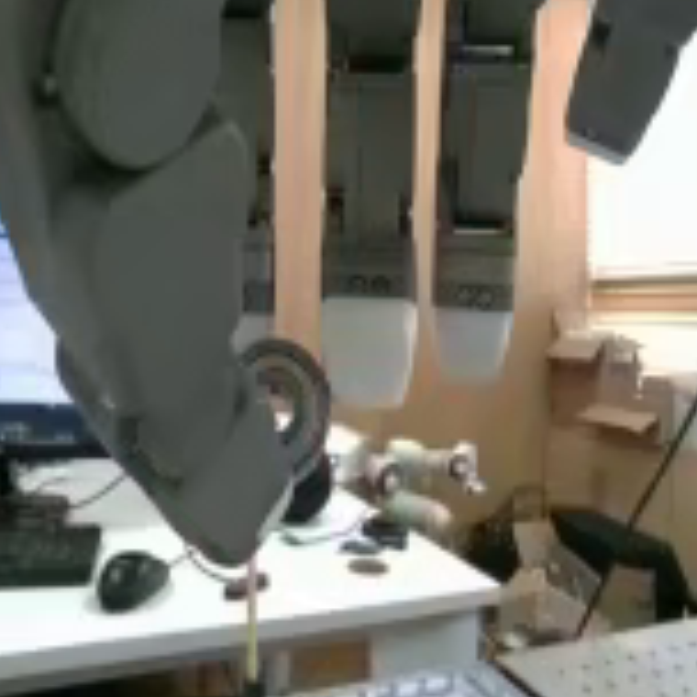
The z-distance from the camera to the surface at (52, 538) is 85.3 cm.
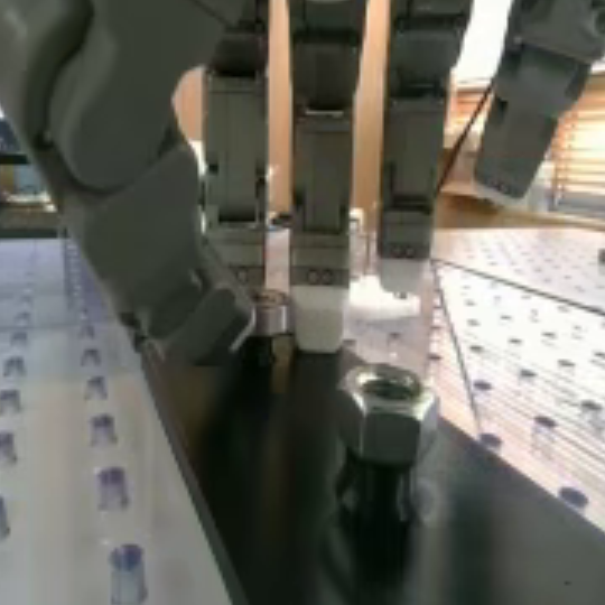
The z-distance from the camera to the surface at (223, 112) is 14.4 cm.
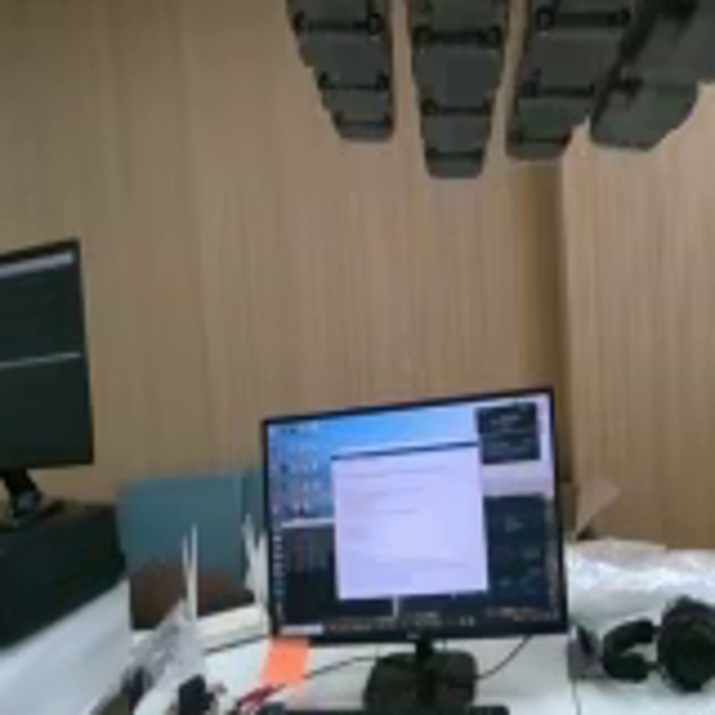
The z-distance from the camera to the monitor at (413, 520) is 107.4 cm.
